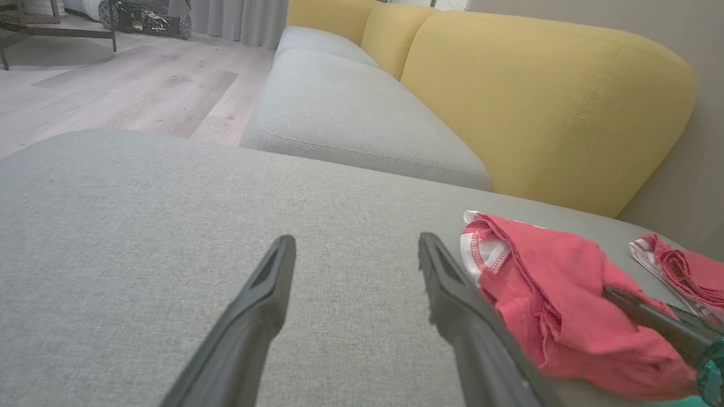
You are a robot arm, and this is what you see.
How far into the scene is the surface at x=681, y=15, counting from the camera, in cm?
72.4 cm
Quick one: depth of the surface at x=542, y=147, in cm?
67.7 cm
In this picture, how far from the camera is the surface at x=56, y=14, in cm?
219.2 cm
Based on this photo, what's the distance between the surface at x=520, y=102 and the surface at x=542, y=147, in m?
0.136 m
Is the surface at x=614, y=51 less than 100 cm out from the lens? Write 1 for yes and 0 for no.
1
